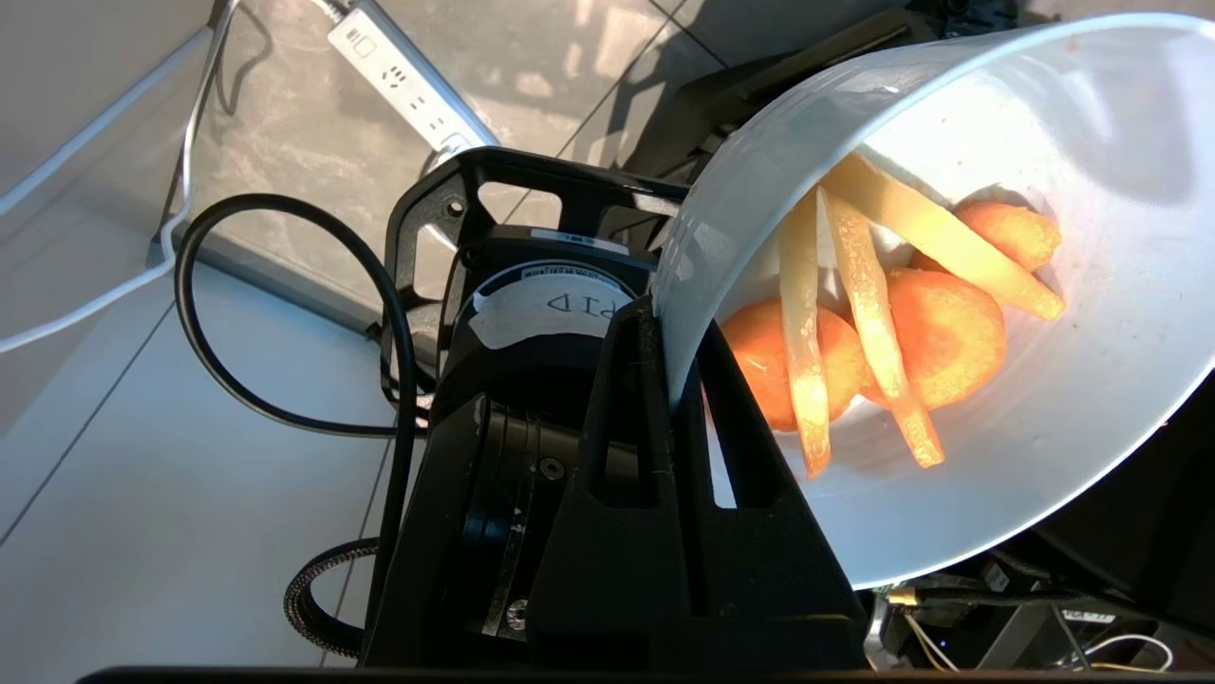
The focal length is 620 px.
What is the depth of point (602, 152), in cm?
77.1
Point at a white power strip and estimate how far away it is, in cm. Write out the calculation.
Position in the image: (407, 77)
Edge pixels: (390, 105), (434, 65)
Apparent span = √((434 - 390)² + (105 - 65)²) = 59 px
Real span ≈ 6.6 cm
Depth = focal length × real span / apparent span = 620 × 6.6 / 59 = 69.4 cm
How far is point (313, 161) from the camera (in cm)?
79.9
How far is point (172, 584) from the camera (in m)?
0.643
